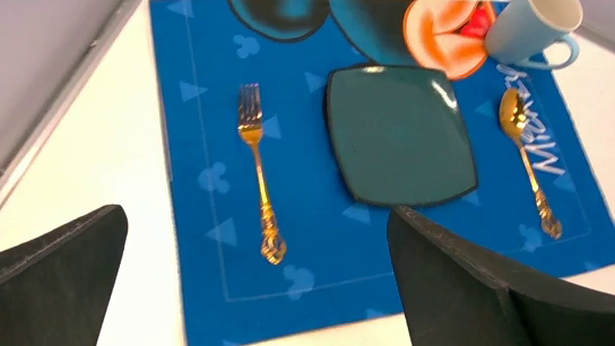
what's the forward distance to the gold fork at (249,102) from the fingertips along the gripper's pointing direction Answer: Something like 305mm.
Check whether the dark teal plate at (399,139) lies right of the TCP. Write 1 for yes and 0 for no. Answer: 1
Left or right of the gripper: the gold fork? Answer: Easy: left.
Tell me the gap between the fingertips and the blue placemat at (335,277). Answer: Approximately 348mm.
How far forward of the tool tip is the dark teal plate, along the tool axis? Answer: About 284mm along the axis.
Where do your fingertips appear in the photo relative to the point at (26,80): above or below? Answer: In the photo, the fingertips are below the point at (26,80).
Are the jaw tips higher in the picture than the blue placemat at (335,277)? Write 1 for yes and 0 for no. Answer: 1.
